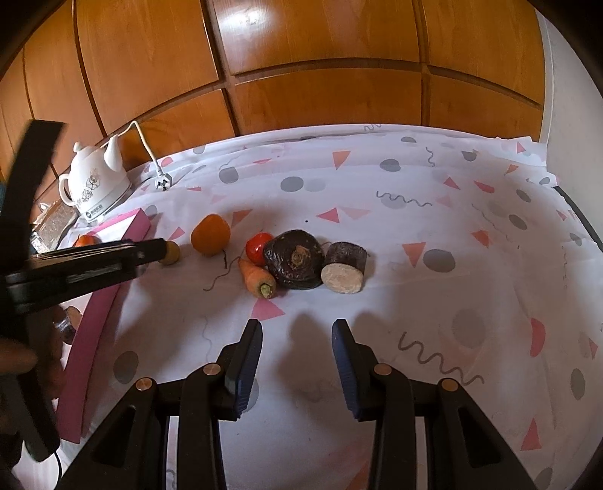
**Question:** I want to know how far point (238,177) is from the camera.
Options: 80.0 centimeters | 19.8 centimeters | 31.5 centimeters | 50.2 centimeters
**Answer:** 31.5 centimeters

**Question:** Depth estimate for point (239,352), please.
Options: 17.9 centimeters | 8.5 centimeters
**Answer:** 8.5 centimeters

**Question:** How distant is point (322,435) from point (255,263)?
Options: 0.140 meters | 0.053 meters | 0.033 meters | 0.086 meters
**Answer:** 0.140 meters

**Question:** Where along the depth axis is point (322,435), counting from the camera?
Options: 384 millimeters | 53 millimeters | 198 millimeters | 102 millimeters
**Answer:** 102 millimeters

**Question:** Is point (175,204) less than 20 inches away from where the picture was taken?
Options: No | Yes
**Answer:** Yes

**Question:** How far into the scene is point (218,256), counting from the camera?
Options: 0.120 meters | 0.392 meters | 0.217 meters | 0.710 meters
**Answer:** 0.217 meters

